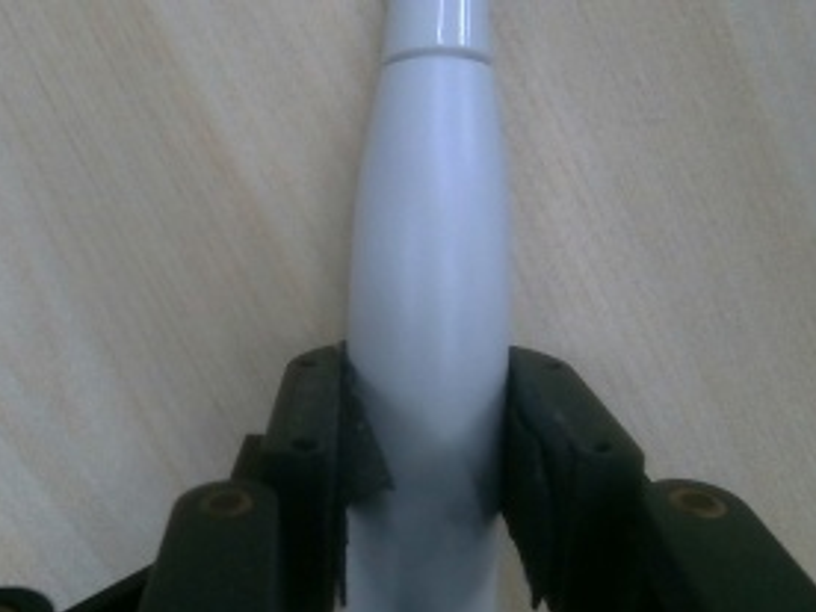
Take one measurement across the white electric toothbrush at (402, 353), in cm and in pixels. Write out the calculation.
Actual size ≈ 2.3 cm
Edges: (346, 351), (506, 359)
Size in pixels = √((506 − 346)² + (359 − 351)²) = 160 px
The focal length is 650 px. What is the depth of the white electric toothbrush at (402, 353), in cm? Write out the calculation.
Depth = focal length × actual size / size in pixels = 650 × 2.3 / 160 = 9.3 cm
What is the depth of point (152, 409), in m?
0.136
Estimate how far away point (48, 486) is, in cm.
13.9
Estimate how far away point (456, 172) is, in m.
0.087
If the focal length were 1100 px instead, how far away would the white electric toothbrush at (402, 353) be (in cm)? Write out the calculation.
Depth = focal length × actual size / size in pixels = 1100 × 2.3 / 160 = 15.8 cm
